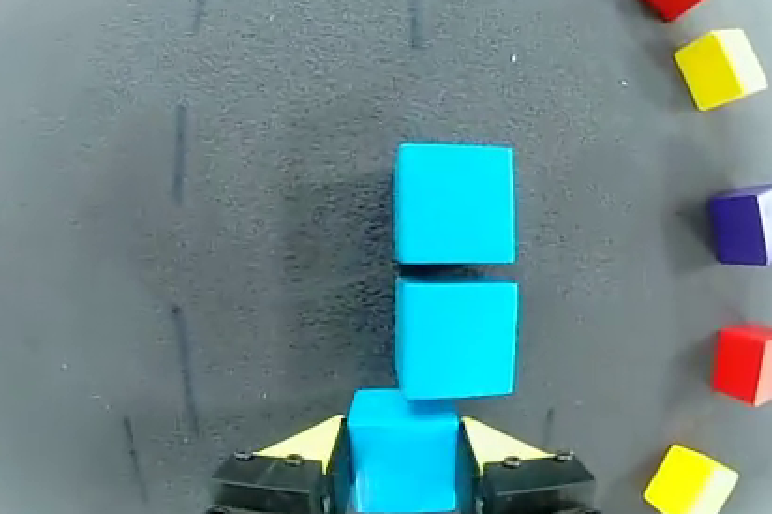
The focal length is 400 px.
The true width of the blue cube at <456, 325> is 3.1 cm.
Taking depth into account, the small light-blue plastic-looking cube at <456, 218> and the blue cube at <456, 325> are 2.7 cm apart.
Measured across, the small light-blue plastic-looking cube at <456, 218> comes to 3.0 cm.
